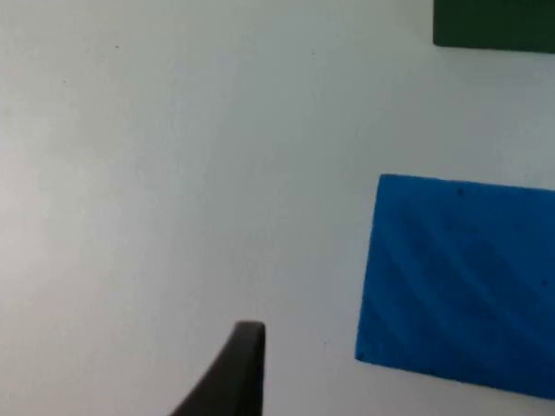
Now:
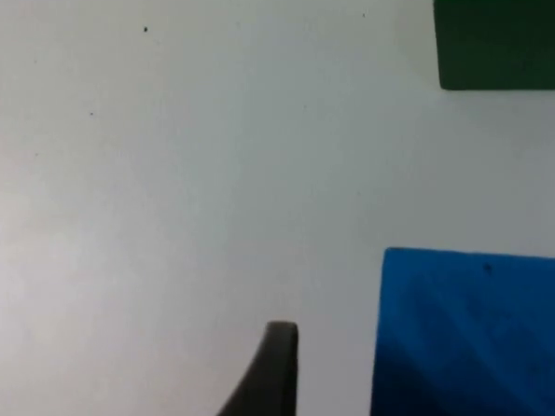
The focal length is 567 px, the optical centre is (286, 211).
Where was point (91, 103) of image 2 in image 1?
[112, 37]
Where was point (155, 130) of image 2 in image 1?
[172, 66]
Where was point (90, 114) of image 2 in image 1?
[111, 48]
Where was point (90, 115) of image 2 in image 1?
[110, 49]
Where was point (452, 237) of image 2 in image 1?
[431, 174]
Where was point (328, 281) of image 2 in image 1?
[323, 207]
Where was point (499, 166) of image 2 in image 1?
[475, 115]
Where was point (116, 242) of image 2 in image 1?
[135, 165]
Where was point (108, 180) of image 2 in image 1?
[128, 110]
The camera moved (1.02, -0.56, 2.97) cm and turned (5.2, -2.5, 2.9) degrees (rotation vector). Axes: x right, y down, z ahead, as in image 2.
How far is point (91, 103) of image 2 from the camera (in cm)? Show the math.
Match in image 1: (112, 37)
Lens distortion: small
Without the rotation = (112, 37) rotated by (-5.2, 2.5, -2.9) degrees = (135, 102)
Parallax in x = 135 - 91 = 44 px
Pixels from centre = 135 - 286 = -151 px
Depth = (focal length * move right - pixels from centre * move ahead) / parallax = (567 * 1.02 - (-151) * 2.97) / 44 = (578.34 - (-448.47)) / 44 = 1026.81 / 44 = 23.3 cm
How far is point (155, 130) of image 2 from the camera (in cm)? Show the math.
Match in image 1: (172, 66)
Lens distortion: small
Without the rotation = (172, 66) rotated by (-5.2, 2.5, -2.9) degrees = (194, 126)
Parallax in x = 194 - 155 = 39 px
Pixels from centre = 194 - 286 = -92 px
Depth = (focal length * move right - pixels from centre * move ahead) / parallax = (567 * 1.02 - (-92) * 2.97) / 39 = (578.34 - (-273.24)) / 39 = 851.58 / 39 = 21.8 cm
